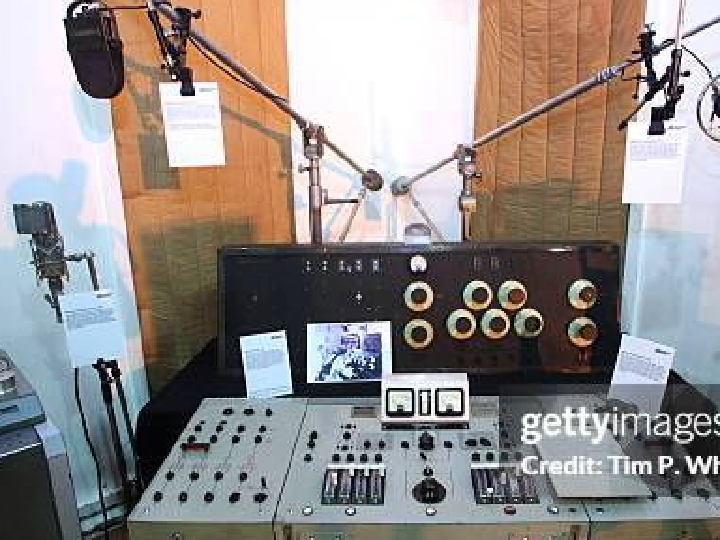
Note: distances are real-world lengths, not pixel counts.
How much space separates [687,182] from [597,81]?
0.64 m

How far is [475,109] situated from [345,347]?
47.8 inches

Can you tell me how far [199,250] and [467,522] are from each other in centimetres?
135

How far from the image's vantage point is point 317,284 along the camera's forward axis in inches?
61.1

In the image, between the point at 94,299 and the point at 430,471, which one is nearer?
the point at 430,471

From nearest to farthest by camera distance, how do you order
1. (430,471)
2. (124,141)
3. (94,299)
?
(430,471) → (94,299) → (124,141)

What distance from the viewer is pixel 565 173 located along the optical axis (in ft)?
6.45

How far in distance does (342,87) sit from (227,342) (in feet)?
4.06

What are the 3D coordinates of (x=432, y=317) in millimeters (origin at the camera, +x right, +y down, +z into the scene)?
(199, 133, 1522)

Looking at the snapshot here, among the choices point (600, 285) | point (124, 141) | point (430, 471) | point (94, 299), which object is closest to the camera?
point (430, 471)

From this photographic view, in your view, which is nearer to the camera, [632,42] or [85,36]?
[85,36]

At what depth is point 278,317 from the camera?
60.9 inches

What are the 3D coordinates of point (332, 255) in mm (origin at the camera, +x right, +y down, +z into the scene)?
(-71, -35, 1563)

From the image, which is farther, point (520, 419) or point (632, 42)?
point (632, 42)

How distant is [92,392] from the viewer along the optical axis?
1853 mm

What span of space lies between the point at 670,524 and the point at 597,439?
23cm

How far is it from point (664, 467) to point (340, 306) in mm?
865

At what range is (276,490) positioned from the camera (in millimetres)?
1041

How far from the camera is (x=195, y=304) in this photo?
1.97 m

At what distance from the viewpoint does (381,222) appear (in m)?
2.49

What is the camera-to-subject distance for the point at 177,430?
1.39m

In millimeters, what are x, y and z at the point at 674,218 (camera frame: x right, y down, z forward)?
(1070, -173, 1870)

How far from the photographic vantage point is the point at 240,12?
1.95 metres
